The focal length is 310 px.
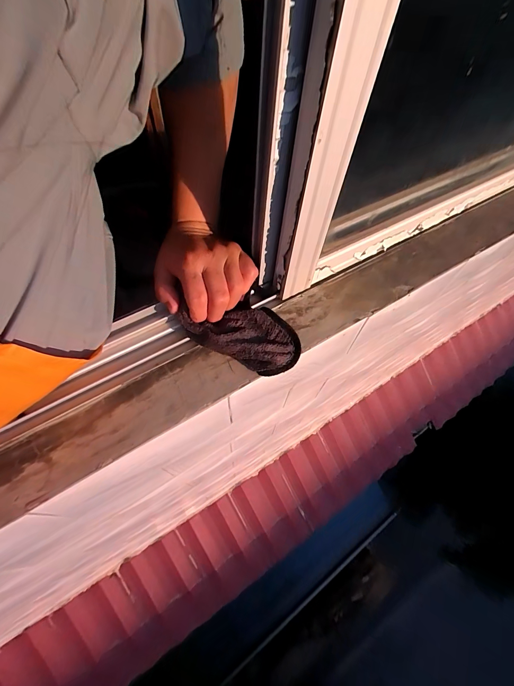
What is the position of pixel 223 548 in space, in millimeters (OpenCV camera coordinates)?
(-109, 674, 1005)

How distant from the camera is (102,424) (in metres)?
0.301

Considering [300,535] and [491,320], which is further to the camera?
[491,320]

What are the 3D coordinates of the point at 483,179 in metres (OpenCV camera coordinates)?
(0.338, -0.244, 0.457)

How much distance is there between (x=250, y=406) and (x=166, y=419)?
122 mm

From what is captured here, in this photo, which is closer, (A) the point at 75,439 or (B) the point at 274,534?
(A) the point at 75,439

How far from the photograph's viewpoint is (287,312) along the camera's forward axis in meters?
0.379

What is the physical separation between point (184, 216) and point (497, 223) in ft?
1.584

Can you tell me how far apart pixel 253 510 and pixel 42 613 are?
649 millimetres

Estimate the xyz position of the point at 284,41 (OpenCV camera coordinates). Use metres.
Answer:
(0.017, -0.187, 0.190)

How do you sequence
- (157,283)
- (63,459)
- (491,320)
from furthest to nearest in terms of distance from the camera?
(491,320), (157,283), (63,459)

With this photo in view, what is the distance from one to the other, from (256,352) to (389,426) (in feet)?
3.755

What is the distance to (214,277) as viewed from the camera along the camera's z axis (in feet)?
1.028

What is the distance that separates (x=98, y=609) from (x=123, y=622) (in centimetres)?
8.3

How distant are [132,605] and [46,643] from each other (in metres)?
0.221

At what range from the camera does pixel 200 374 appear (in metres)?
0.333

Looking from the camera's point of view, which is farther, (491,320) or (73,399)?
(491,320)

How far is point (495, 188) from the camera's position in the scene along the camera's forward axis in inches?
19.37

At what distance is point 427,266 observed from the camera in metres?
0.430

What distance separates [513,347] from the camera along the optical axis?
150.4 centimetres

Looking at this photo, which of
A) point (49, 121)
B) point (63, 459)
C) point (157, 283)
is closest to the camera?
point (49, 121)

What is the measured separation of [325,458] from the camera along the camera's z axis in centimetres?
117.2

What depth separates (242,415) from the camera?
413 mm
